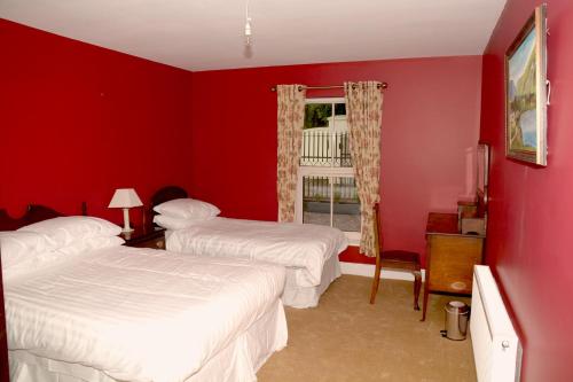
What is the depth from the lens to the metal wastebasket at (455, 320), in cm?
341.2
